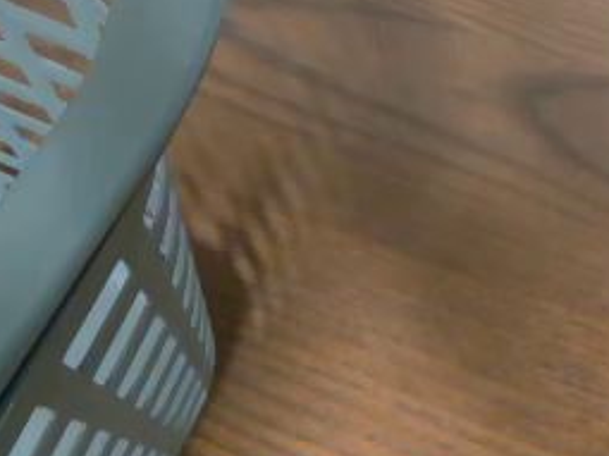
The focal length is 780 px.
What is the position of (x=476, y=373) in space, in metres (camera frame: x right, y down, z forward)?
(0.087, 0.073, 0.380)

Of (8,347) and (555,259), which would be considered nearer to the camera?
(8,347)

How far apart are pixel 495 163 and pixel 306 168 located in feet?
0.34

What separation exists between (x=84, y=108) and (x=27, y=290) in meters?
0.04

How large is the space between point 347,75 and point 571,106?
131 millimetres

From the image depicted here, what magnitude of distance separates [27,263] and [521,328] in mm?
301

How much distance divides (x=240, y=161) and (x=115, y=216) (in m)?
0.30

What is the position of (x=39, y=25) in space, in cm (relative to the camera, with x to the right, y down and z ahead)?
(-8.6, -6.6, 26.4)

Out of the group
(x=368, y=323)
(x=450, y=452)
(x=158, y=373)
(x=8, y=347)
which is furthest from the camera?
(x=368, y=323)

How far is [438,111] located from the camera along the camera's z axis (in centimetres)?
44.1

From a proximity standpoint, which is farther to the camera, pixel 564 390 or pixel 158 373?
pixel 564 390

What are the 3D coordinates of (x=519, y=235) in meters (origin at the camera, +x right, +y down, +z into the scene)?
(0.116, 0.004, 0.408)

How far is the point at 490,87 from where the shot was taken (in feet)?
1.46

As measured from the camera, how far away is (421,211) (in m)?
0.42

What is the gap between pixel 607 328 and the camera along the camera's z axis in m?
0.38

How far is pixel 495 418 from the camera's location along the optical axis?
14.61 inches

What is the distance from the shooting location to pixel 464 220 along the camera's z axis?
0.41m

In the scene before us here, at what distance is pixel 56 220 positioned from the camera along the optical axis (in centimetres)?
13.9

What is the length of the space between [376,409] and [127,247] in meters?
0.21

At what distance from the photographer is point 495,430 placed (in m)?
0.37

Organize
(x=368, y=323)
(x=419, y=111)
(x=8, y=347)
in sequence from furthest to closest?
(x=419, y=111)
(x=368, y=323)
(x=8, y=347)

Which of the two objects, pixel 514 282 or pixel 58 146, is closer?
pixel 58 146

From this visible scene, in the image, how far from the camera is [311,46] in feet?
1.52
